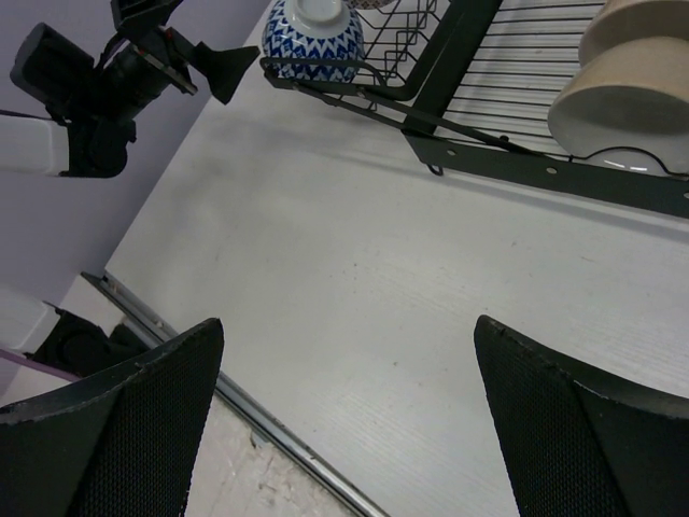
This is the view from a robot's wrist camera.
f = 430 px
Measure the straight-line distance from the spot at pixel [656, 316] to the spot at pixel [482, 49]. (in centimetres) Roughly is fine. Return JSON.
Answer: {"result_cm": 35}
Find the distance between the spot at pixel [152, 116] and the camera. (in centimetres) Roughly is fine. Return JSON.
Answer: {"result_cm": 76}
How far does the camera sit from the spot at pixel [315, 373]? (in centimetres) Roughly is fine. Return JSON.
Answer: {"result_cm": 46}
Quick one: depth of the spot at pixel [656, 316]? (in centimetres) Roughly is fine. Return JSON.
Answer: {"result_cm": 32}
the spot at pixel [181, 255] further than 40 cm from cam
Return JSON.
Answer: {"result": true}
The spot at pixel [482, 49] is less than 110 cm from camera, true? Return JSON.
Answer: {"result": true}
